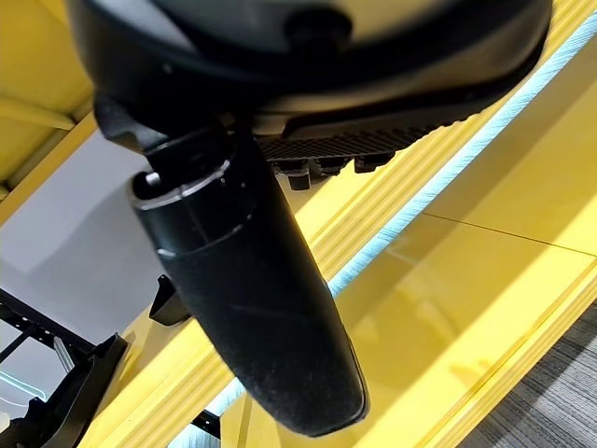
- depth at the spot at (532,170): 22.9 inches
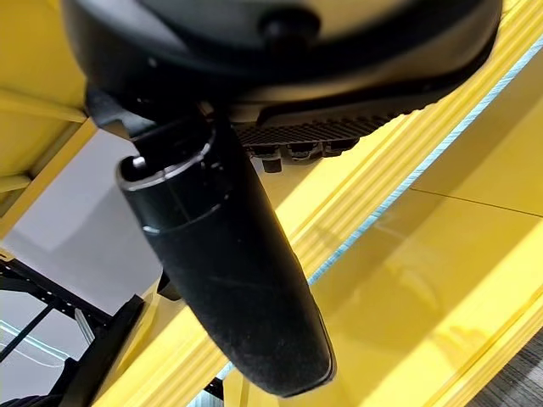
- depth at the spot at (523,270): 15.0 inches
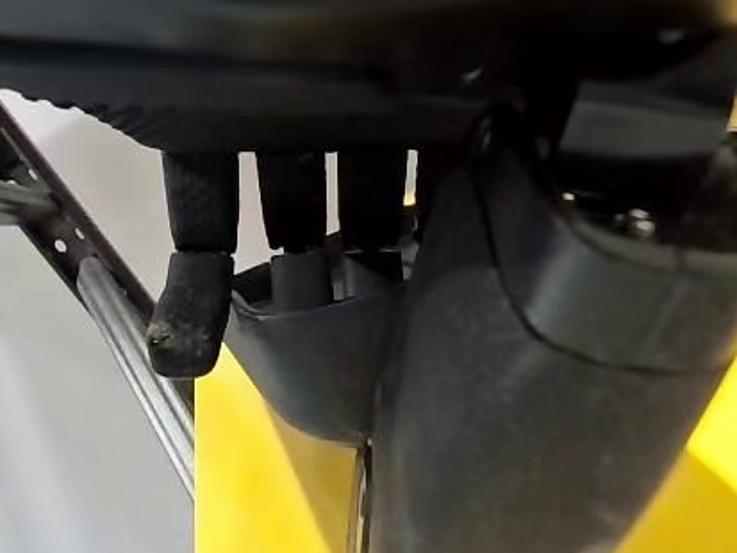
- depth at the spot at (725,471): 5.9 inches
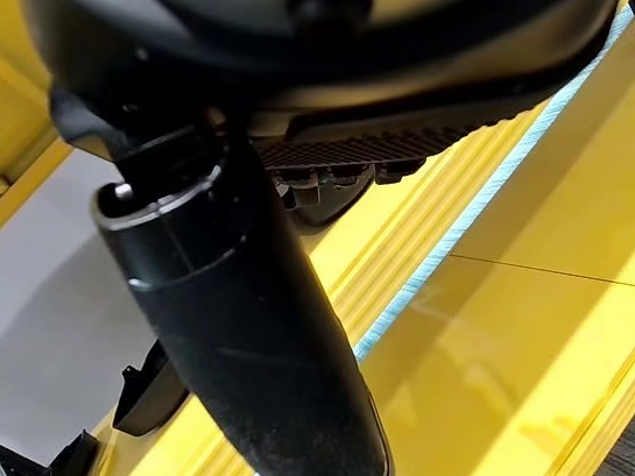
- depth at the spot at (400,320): 27.8 inches
